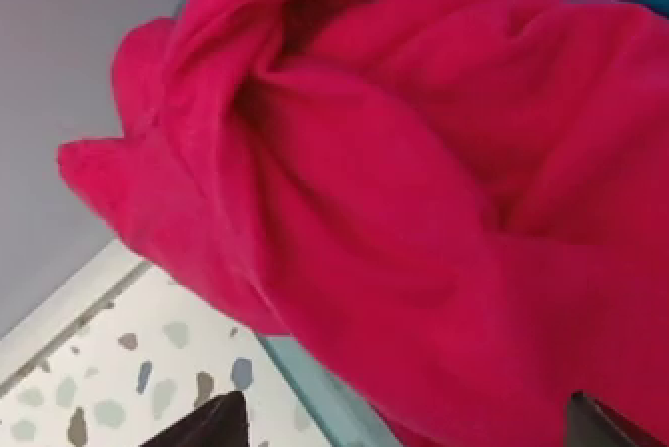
For the fingers to line up with the pink fabric @ (507,197), the hand should shift 30 mm to the right.
Along the gripper's pointing direction, the pink fabric @ (507,197) lies ahead of the fingertips by 94 mm.
